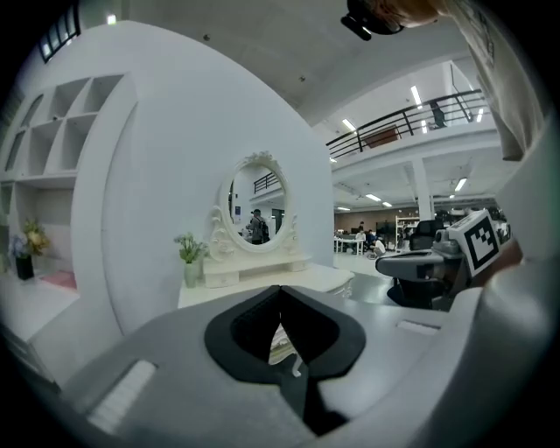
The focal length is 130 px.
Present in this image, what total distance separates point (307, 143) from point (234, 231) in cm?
118.1

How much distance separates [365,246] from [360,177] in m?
3.910

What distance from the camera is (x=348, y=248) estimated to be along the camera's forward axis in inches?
239.77

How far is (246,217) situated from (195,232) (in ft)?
1.101

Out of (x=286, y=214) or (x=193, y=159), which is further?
(x=286, y=214)

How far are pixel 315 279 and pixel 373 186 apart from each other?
16.765 feet

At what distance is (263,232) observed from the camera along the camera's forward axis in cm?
95.4

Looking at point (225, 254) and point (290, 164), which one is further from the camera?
point (290, 164)

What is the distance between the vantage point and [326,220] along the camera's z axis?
1374 mm

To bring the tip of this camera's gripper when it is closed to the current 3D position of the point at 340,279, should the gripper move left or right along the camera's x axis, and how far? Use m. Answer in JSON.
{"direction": "right", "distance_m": 0.368}

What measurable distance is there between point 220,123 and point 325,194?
119.5cm

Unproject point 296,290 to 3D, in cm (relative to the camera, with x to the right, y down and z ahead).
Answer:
(1.2, 5.4, 9.8)

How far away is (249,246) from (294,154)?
91.7cm

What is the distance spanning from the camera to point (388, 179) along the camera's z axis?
3.250 meters

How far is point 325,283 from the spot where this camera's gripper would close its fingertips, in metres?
0.700

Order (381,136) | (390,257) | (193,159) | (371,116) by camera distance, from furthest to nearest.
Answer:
(371,116)
(381,136)
(193,159)
(390,257)

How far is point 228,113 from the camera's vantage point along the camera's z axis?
80.3 centimetres

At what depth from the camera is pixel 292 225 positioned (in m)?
1.047

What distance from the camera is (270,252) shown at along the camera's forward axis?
0.932 metres

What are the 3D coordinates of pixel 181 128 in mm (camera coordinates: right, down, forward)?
(-646, -617, 628)

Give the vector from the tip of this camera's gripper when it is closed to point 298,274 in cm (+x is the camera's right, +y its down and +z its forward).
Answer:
(11.7, 30.2, 75.2)

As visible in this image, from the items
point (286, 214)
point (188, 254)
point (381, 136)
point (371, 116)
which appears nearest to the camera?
point (188, 254)

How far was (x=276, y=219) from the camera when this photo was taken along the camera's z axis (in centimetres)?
102.9

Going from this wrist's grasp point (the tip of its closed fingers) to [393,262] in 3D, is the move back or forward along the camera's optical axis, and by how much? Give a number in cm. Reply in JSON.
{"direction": "forward", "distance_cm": 5.7}

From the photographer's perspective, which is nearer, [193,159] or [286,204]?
[193,159]

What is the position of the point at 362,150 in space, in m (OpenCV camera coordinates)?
(2.256, -1.973, 3.023)

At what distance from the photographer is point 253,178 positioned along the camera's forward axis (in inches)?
35.95
